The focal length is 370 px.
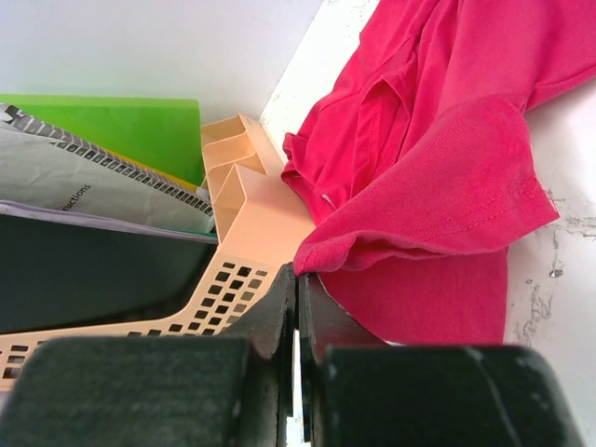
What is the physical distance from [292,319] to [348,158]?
0.941 feet

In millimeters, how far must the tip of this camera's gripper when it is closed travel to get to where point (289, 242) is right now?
258

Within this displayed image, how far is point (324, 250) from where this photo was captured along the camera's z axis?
133 millimetres

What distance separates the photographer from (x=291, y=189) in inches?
17.49

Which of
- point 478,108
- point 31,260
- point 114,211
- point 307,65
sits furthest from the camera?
point 307,65

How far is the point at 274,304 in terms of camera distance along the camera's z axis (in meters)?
0.097

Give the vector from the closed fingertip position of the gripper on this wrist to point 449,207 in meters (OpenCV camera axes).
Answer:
(0.072, -0.027, 0.026)

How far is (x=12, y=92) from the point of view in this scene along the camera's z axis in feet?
1.770

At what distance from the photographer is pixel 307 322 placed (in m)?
0.086

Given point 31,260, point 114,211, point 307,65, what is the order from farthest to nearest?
1. point 307,65
2. point 114,211
3. point 31,260

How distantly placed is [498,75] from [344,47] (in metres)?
0.283

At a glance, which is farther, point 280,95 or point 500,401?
point 280,95

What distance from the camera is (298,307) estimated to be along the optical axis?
0.333ft

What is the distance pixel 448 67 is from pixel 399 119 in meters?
0.059

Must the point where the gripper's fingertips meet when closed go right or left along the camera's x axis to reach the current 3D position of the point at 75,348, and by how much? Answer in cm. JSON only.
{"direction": "left", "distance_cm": 1.9}

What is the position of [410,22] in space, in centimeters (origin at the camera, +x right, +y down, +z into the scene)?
(9.1, -17.2, 30.8)

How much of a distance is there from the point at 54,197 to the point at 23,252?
55mm

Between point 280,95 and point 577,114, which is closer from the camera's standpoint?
point 577,114

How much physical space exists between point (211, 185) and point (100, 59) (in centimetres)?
27.7

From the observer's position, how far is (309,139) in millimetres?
416

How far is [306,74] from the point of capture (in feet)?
1.771

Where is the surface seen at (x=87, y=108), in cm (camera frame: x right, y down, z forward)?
(-29.4, -15.8, 49.1)

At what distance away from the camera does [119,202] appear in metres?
0.373

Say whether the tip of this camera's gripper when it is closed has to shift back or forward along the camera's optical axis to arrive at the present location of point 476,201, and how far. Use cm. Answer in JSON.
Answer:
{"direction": "forward", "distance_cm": 3.1}

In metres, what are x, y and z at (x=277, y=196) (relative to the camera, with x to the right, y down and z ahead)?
(-0.029, -0.031, 0.404)
